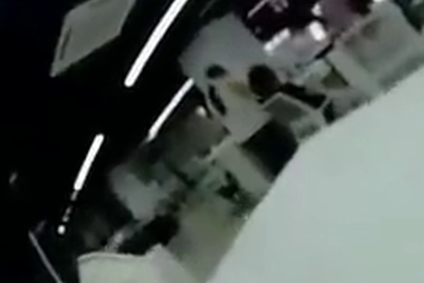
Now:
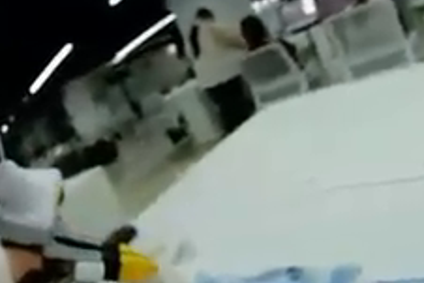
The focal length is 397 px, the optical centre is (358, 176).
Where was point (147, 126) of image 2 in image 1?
[198, 191]
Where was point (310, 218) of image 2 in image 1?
[366, 259]
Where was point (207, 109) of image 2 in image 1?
[250, 160]
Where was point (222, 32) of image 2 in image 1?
[239, 85]
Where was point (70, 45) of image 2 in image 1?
[101, 136]
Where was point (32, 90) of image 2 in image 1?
[77, 187]
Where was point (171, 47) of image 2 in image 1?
[200, 110]
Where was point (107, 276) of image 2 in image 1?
out of view
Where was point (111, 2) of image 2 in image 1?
[127, 83]
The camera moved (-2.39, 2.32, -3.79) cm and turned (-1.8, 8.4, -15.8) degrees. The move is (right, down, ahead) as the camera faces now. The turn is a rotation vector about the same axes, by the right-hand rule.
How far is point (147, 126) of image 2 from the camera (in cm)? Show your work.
In image 1: (198, 191)
Lens distortion: too large to triangulate
Estimated depth ≈ 470.7 cm
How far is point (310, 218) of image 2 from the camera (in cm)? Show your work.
In image 1: (366, 259)
Lens distortion: small
Without the rotation = (366, 259) rotated by (1.8, -8.4, 15.8) degrees = (287, 238)
Shift in x = 287 - 310 = -23 px
Pixels from centre = 287 - 358 = -71 px
Depth = (focal length · move right - pixels from centre · move ahead) / shift = (397 · (-2.39) - (-71) · (-3.79)) / (-23) = (-948.83 - 269.09) / (-23) = -1217.92 / (-23) = 53.0 cm
